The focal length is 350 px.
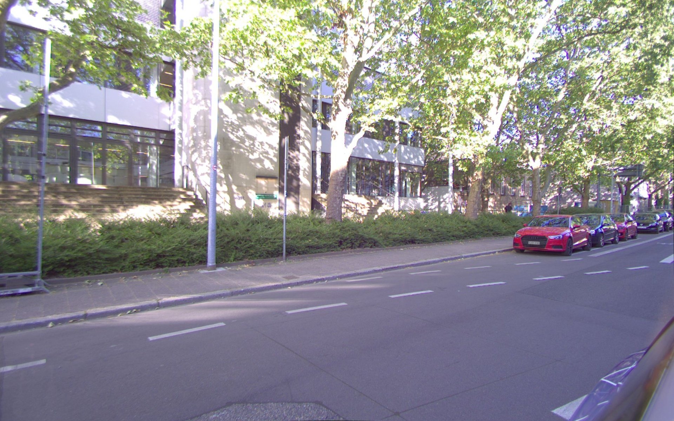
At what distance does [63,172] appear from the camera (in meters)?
16.8

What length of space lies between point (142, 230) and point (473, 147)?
12809mm

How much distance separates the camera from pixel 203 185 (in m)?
16.5

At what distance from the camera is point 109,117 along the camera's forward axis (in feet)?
58.2

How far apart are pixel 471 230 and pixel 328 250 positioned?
8300 mm

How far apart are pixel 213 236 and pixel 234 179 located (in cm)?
853

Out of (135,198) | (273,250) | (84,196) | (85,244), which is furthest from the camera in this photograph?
(135,198)

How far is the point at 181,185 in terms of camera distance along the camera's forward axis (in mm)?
16344

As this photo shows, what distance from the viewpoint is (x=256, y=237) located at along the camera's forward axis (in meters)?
9.19

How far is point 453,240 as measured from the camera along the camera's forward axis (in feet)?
48.5

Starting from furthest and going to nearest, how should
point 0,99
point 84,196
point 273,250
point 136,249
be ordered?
point 0,99 → point 84,196 → point 273,250 → point 136,249

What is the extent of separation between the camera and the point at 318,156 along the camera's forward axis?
21.5 metres

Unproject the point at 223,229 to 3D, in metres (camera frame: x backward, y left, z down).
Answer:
(-9.40, 2.95, 0.61)

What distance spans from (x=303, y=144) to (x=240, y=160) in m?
3.89

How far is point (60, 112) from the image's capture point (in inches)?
650

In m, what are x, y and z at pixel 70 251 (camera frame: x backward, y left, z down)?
(-6.50, 4.88, 0.80)

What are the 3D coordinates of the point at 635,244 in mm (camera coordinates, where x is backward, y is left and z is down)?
(-15853, -13807, 1639)

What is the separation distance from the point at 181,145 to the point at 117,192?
3.58 metres

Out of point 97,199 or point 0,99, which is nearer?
point 97,199

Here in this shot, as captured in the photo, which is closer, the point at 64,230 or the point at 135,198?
the point at 64,230

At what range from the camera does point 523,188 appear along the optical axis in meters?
56.4

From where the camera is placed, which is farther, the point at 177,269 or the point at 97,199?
the point at 97,199

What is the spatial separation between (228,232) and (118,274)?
114 inches
